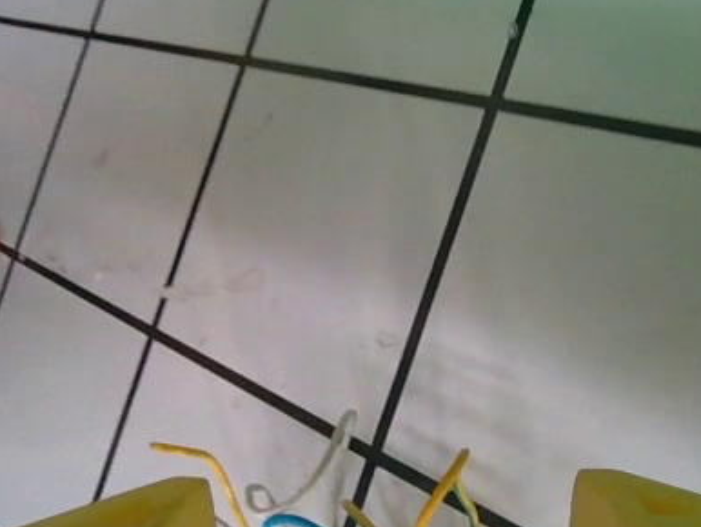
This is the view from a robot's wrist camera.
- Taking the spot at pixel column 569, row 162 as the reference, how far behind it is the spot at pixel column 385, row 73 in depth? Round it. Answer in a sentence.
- Measured from the camera, the spot at pixel column 385, row 73 sits behind the spot at pixel column 569, row 162 by 4 centimeters.
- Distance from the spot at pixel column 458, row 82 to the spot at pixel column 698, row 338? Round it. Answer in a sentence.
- From the spot at pixel column 698, row 338 to the spot at pixel column 458, row 82 it is 9 centimeters.
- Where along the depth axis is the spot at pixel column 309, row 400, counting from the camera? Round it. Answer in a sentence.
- Looking through the camera, the spot at pixel column 309, row 400 is about 21 centimeters away.
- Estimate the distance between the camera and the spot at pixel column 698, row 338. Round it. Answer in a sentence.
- In this image, the depth of the spot at pixel column 698, row 338 is roughly 15 centimeters.
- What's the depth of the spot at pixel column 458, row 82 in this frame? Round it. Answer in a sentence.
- From the lens, the spot at pixel column 458, row 82 is about 20 centimeters away.
